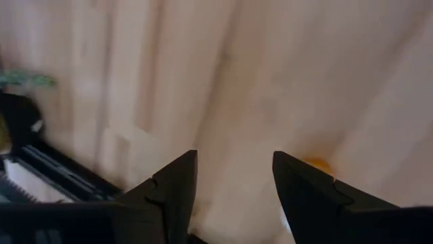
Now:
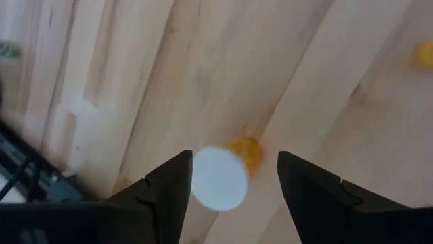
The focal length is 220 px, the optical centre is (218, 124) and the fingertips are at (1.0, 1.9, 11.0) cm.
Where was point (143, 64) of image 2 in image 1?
[197, 92]
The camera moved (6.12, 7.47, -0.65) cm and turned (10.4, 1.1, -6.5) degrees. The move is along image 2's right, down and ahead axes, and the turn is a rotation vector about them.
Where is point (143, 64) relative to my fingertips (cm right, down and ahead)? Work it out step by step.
Same point in image 1: (197, 92)
Lens distortion: small
Without the rotation = (197, 92) rotated by (-10.4, -1.1, 6.5) degrees = (194, 130)
Parallax in y = 130 - 64 = 66 px
Pixels from centre = 130 - 124 = 6 px
Depth = (focal length * move down - pixels from centre * move ahead) / parallax = (220 * 7.47 - 6 * (-0.65)) / 66 = (1643.4 - (-3.9)) / 66 = 1647.3 / 66 = 25.0 cm
Right of the camera = (x - centre x) * depth / focal length = (143 - 218) * 25.0 / 220 = -8.5 cm
Down from the camera = (y - centre y) * depth / focal length = (64 - 124) * 25.0 / 220 = -6.8 cm
From the fingertips = (right, down, depth) - fingertips = (-8.5, -6.8, 25.0) - (1.0, 1.9, 11.0) = (-9.5, -8.7, 14.0) cm
Is that point where the fingertips would close? no
